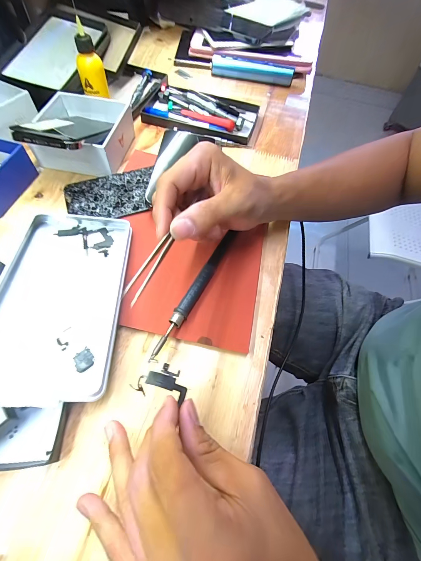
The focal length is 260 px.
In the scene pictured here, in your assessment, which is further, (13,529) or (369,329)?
(369,329)

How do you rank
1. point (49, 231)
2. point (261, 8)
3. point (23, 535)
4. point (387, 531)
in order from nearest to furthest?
point (23, 535) → point (49, 231) → point (387, 531) → point (261, 8)

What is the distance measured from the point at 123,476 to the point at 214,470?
0.180 ft

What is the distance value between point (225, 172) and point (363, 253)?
1.141 metres

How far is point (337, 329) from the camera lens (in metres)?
0.411

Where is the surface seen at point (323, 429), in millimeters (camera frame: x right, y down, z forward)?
(165, 218, 379)

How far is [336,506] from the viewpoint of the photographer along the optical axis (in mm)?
320

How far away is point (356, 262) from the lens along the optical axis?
116.4 centimetres

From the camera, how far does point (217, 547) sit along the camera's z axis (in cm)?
10.4

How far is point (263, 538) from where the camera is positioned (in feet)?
0.389

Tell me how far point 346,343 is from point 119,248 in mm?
356

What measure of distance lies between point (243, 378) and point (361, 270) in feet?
3.768

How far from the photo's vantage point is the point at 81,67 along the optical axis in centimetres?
34.5

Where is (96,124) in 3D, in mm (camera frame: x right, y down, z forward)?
(-168, -229, 372)

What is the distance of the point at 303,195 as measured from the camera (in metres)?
0.267

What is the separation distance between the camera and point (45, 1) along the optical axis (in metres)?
0.417

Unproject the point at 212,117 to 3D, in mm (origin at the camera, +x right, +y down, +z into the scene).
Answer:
(2, -249, 393)

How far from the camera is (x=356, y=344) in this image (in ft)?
1.259

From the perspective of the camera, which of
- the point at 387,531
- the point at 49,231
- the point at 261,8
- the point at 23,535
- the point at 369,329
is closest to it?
the point at 23,535

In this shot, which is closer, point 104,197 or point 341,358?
point 104,197

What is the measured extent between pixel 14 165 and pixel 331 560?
60.2 cm

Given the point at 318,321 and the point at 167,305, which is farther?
the point at 318,321

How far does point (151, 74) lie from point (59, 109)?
18.6 centimetres
